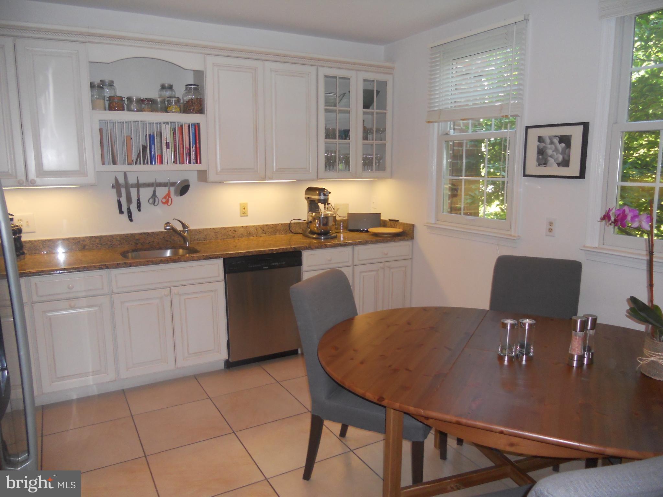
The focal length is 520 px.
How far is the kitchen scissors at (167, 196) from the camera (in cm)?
398.5
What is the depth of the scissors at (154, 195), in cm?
390.7
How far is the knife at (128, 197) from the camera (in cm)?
383.0
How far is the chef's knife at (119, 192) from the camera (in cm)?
379.7
